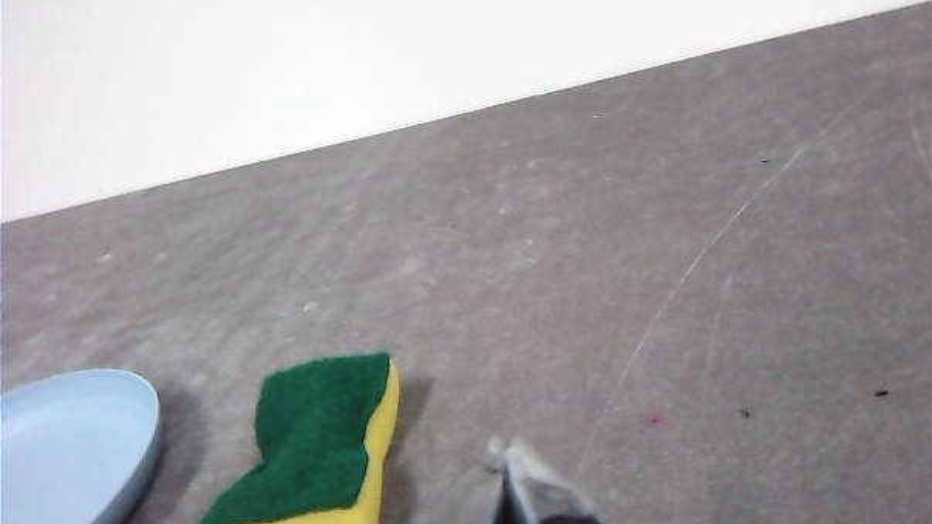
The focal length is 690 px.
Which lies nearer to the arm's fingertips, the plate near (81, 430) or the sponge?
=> sponge
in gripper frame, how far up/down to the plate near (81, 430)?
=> down by 13.1 cm
